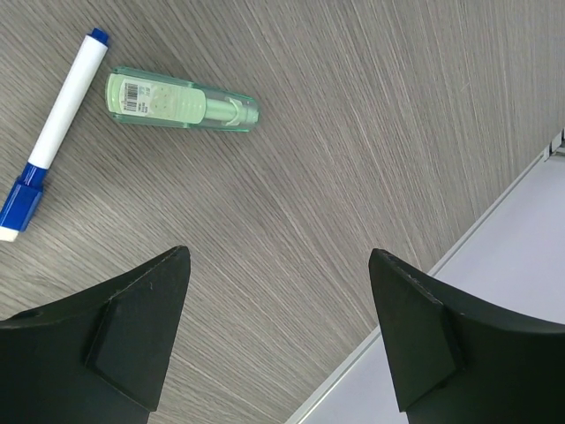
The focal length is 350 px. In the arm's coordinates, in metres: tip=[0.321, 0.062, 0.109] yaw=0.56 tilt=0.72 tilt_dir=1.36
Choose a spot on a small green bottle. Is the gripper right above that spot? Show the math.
Small green bottle: at (144, 97)
Spot straight below the gripper: (203, 192)
Offset right in the picture ≈ -0.033 m
Offset up in the picture ≈ 0.061 m
Picture right, in the arm's axes = (cos(yaw), sin(yaw)) = (cos(0.56), sin(0.56)) = (0.847, 0.531)
Picture up, in the arm's axes = (-sin(yaw), cos(yaw)) = (-0.531, 0.847)
Move = offset right · picture right + offset up · picture up = -0.033 · (0.847, 0.531) + 0.061 · (-0.531, 0.847) = (-0.060, 0.034) m
Target = tip + move = (0.321, 0.062) + (-0.060, 0.034) = (0.261, 0.096) m
Distance to move = √((-0.060)² + 0.034²) = 0.069 m
Lined up (within 0.02 m)? 0.069 ≥ 0.02, so no
